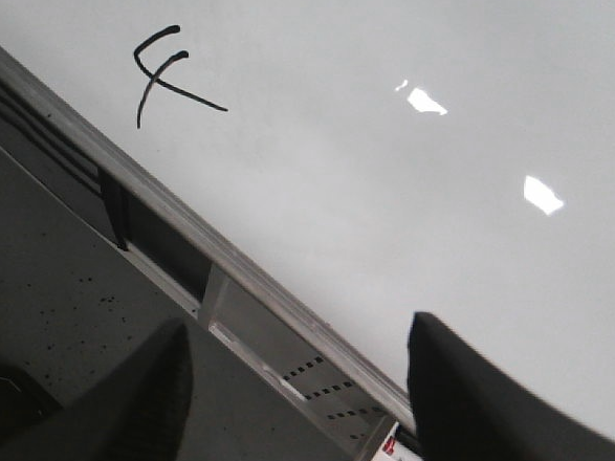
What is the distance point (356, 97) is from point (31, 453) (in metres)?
0.261

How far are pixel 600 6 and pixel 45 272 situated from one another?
1.138 m

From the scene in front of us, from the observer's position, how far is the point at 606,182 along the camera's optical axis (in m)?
0.270

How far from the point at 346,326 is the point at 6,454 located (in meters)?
0.288

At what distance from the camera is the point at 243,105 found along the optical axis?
0.320 metres

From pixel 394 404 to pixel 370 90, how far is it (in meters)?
0.203

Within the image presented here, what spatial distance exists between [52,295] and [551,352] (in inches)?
41.43

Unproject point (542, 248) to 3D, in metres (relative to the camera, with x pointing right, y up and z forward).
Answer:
(0.131, -0.010, 0.289)

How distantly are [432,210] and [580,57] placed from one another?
107 millimetres

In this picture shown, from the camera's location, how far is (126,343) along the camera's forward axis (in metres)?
1.103

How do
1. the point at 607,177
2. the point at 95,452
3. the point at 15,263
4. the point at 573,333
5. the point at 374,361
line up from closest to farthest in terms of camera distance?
the point at 95,452 → the point at 607,177 → the point at 573,333 → the point at 374,361 → the point at 15,263

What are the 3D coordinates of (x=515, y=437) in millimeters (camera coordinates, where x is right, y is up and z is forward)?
(28, -27, 70)

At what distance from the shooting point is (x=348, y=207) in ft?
1.044

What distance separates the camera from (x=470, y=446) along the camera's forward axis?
0.269 feet

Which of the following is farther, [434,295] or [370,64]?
[434,295]

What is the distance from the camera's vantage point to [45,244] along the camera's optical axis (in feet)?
3.728

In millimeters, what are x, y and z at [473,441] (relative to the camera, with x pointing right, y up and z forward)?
(26, -33, 82)

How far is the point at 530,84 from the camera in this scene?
0.873 feet

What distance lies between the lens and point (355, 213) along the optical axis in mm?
318

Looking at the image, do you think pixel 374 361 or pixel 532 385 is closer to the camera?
pixel 532 385

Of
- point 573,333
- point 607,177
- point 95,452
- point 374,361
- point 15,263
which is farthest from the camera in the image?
point 15,263

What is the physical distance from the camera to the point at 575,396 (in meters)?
0.309

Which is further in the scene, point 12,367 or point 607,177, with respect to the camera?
point 12,367
